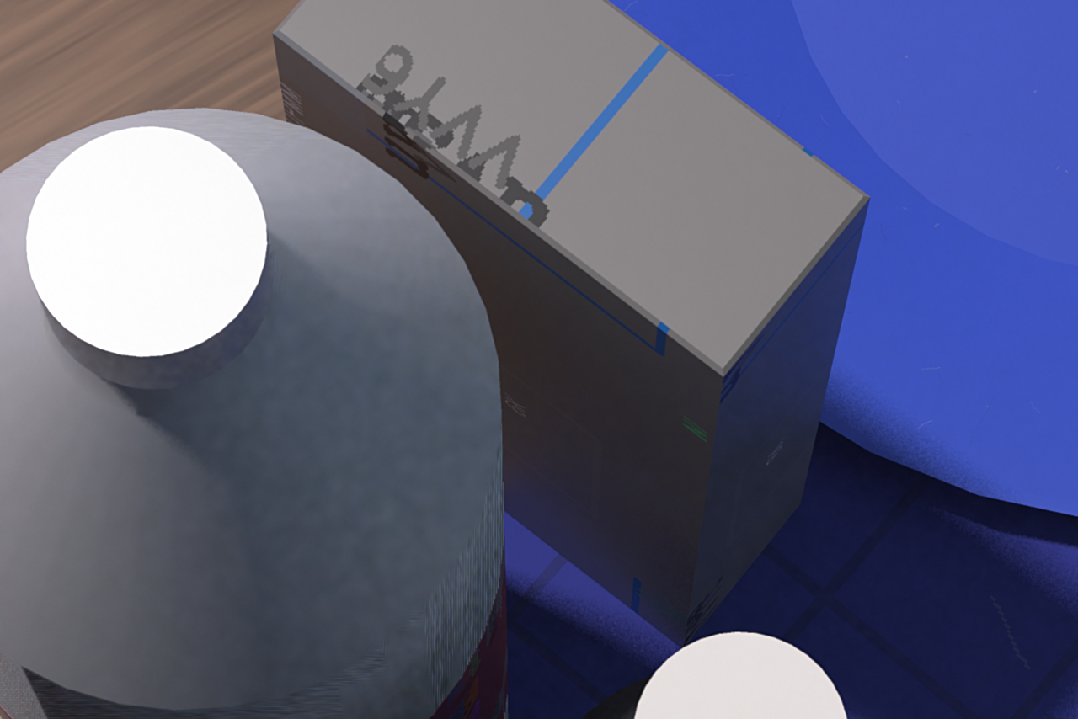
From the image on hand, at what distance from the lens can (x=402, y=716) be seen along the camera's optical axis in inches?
28.38

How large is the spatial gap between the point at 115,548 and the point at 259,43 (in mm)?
309

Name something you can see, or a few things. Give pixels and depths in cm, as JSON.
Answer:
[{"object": "box", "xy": [608, 268], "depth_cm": 71.7}]

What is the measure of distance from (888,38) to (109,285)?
359 millimetres

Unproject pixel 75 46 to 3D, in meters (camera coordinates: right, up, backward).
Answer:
(-0.091, 0.061, -0.933)

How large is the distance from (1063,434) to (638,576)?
0.087 m

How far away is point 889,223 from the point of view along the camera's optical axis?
0.916m

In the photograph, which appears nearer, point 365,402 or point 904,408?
point 365,402

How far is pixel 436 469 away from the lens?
25.87 inches

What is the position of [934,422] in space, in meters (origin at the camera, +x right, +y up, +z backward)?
(0.074, -0.012, -0.895)

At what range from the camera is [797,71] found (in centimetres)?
92.6

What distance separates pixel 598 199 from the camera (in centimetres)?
72.0

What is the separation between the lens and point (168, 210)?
598 millimetres

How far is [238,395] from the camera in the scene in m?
0.619

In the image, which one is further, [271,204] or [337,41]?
[337,41]

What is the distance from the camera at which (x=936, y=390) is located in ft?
2.947

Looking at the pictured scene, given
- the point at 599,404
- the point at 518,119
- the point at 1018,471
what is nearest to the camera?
the point at 518,119

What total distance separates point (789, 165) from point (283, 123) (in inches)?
3.31
